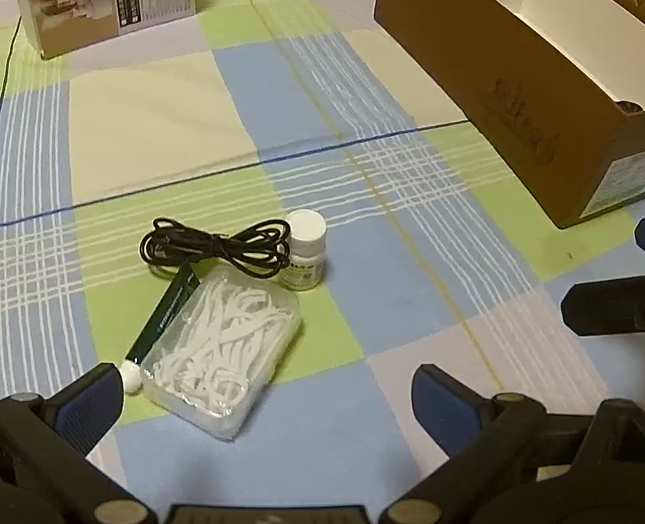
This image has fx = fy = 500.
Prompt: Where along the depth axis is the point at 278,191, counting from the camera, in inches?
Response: Approximately 14.3 inches.

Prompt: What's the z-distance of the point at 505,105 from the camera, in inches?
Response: Approximately 15.3 inches.

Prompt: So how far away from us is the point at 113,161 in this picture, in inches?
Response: Approximately 14.3 inches.

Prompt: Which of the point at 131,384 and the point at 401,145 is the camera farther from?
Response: The point at 401,145.

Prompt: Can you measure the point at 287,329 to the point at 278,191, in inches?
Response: Approximately 5.0 inches.

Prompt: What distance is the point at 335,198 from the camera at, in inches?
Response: Approximately 14.4 inches.

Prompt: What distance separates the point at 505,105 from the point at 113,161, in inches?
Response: Approximately 12.8 inches.

